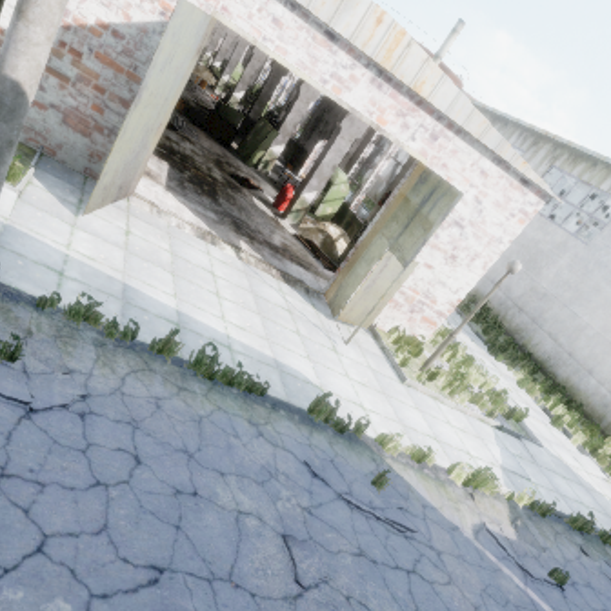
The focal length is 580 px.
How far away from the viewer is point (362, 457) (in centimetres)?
948

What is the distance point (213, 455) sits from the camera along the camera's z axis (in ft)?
23.2

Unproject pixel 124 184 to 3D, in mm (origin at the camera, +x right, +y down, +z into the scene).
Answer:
(-3792, -2423, 12235)

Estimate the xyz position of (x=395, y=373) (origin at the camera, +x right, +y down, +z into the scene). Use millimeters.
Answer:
(2092, 1722, 14182)

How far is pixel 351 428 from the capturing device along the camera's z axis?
33.4 ft

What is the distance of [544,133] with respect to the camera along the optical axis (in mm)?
32332

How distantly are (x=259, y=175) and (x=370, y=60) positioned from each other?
1197 centimetres

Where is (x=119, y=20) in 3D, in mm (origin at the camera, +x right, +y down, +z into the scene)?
(-3659, -5354, 11877)

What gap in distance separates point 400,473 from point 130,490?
5.46 metres

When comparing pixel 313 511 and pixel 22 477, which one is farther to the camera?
pixel 313 511

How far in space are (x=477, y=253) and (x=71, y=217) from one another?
1037 centimetres

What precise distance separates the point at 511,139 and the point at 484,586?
3068 centimetres

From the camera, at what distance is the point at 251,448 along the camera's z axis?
7735mm

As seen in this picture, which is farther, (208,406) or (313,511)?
(208,406)

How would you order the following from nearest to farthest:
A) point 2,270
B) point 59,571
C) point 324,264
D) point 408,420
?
1. point 59,571
2. point 2,270
3. point 408,420
4. point 324,264

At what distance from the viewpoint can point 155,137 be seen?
1257 cm

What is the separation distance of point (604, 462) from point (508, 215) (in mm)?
8548

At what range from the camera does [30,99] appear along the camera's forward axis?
6.03 meters

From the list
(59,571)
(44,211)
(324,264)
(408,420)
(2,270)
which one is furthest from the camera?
(324,264)

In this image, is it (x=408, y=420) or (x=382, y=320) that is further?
(x=382, y=320)

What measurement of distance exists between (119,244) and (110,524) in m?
6.77

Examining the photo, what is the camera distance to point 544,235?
29.6 m

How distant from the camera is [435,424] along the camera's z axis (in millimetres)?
12861
